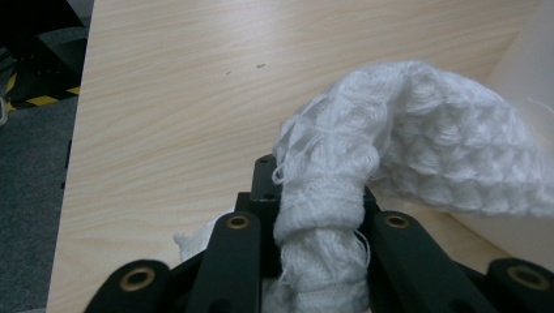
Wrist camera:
- Would the spot at pixel 342,136 be more than 16 cm from the camera in this shot?
- Nope.
- how far the spot at pixel 342,136 from the spot at pixel 379,189
- It comes to 6 cm.
- Is it the spot at pixel 263,209 or the spot at pixel 0,138 that's closer to the camera?
- The spot at pixel 263,209 sits closer.
